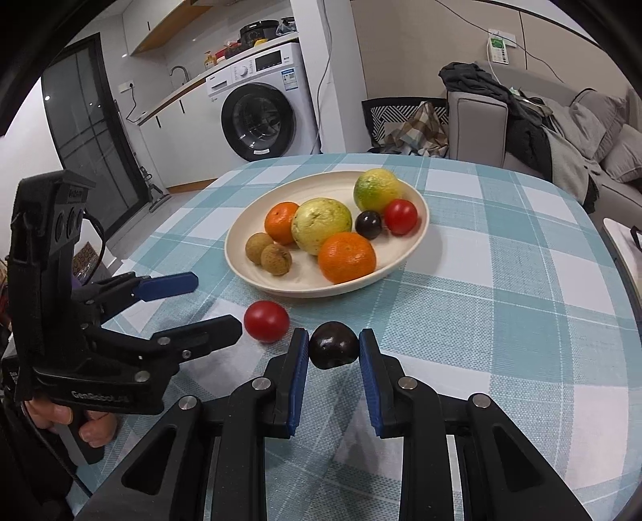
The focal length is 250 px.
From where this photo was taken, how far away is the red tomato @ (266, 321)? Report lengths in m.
The camera is 0.157 m from the red tomato @ (266, 321).

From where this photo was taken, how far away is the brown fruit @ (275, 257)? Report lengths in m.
The camera is 0.196 m from the brown fruit @ (275, 257).

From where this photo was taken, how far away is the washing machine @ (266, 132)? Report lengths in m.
The camera is 1.260 m from the washing machine @ (266, 132).

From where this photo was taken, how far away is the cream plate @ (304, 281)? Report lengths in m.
The camera is 0.202 m from the cream plate @ (304, 281).

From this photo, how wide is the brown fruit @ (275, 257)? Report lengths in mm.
27 mm or so.

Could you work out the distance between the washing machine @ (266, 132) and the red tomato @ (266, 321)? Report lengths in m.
Just about 1.469 m.

